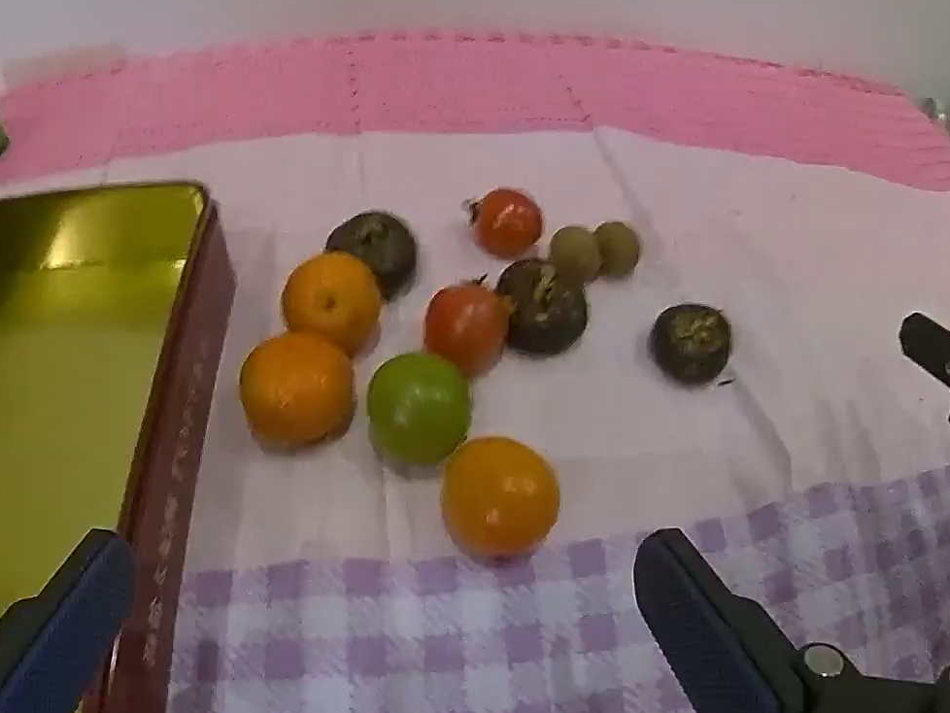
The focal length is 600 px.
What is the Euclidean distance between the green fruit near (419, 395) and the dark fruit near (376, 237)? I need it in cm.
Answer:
7.9 centimetres.
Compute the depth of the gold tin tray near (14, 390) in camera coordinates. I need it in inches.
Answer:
8.5 inches.
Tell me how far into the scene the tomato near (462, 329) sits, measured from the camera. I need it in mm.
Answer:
196 millimetres.
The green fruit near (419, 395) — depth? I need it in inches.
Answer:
6.8 inches.
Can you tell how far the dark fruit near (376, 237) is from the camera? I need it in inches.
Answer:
8.9 inches.
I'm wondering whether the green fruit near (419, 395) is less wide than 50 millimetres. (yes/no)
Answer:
Yes.
